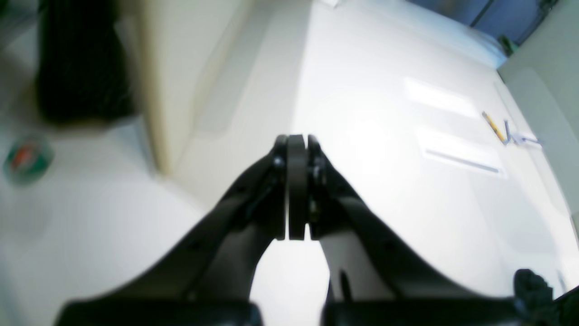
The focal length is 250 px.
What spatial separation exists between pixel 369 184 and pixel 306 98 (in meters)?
0.230

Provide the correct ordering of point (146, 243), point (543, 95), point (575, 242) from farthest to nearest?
1. point (543, 95)
2. point (575, 242)
3. point (146, 243)

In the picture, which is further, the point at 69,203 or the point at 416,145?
the point at 416,145

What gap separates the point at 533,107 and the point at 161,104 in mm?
999

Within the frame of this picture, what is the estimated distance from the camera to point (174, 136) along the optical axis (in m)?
0.346

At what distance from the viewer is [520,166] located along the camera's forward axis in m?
0.611

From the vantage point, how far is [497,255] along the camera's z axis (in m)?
0.442

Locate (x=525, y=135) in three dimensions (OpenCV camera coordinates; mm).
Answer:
(649, -85, 680)

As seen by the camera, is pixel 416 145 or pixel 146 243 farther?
pixel 416 145

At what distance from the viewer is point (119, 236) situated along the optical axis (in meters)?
0.308

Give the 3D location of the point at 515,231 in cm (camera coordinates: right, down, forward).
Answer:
(44.4, 13.1, 48.6)

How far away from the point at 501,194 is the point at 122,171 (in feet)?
2.404

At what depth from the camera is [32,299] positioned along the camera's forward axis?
0.841 ft

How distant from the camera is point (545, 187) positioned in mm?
588

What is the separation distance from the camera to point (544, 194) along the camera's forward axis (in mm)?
569

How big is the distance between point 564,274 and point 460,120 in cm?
37.9

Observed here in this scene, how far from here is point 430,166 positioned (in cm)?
51.7

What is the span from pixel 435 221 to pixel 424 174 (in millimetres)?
101

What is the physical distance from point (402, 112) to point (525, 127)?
1.411ft

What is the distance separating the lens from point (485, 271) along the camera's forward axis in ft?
1.362

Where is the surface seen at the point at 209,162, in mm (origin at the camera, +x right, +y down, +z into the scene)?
(-136, -5, 396)

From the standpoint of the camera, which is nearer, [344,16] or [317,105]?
[317,105]

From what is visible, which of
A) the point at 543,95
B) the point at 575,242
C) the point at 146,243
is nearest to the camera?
the point at 146,243
